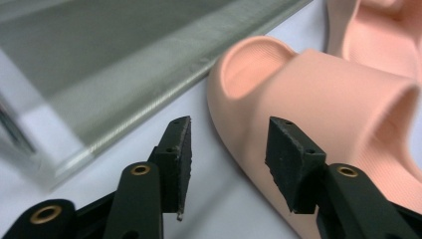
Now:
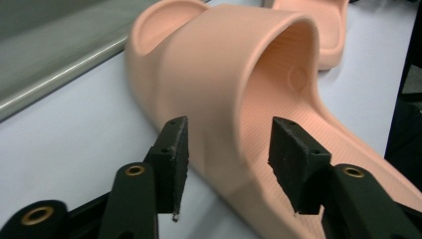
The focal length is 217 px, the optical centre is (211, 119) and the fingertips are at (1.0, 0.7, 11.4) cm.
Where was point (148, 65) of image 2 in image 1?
[240, 111]
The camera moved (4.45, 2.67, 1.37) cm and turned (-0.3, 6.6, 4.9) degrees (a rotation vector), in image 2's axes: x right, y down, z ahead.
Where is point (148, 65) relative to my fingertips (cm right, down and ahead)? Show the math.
Match in image 1: (240, 111)
Lens distortion: small
With the camera's turn undone = (240, 111) rotated by (0.3, -6.6, -4.9) degrees = (214, 109)
Shift in x = 214 − 148 = 66 px
Pixels from centre = 214 − 211 = 3 px
Depth = (focal length × move right − pixels from centre × move ahead) ÷ shift = (217 × 4.45 − 3 × 1.37) ÷ 66 = (965.65 − 4.11) ÷ 66 = 961.54 ÷ 66 = 14.6 cm
Right of the camera = (x − centre x) × depth ÷ focal length = (148 − 211) × 14.6 ÷ 217 = -4.2 cm
Down from the camera = (y − centre y) × depth ÷ focal length = (65 − 119) × 14.6 ÷ 217 = -3.6 cm
Offset = (right, down, depth) − fingertips = (-4.2, -3.6, 14.6) − (1.0, 0.7, 11.4) = (-5.2, -4.3, 3.2) cm
Would closing now pinch that exact spot? no
